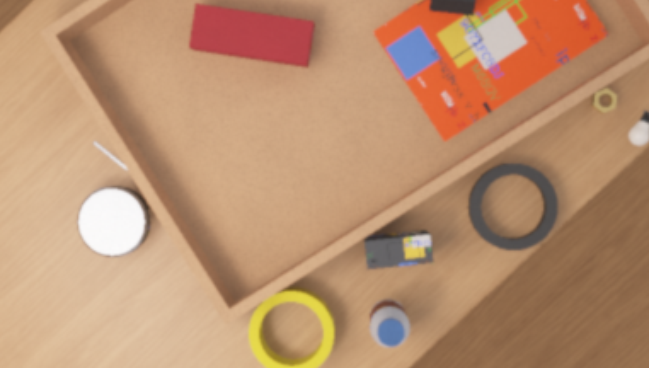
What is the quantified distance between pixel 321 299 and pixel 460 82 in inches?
12.06

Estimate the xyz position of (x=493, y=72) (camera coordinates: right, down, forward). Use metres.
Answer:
(0.199, -0.132, 1.434)

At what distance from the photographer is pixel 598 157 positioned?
4.748ft

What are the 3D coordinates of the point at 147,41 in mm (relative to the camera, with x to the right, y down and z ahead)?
(-214, -172, 1454)

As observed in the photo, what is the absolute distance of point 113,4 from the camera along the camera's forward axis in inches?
55.62

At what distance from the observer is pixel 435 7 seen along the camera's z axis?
1409mm

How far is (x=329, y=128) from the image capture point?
145.1 centimetres

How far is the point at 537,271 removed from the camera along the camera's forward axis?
225.8 centimetres

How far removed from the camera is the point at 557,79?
4.734 ft

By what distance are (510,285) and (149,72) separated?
3.385ft

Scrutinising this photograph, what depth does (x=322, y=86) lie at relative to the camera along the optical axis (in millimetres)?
1450

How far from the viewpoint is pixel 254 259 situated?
1.457m

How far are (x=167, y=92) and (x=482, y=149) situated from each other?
0.383 m
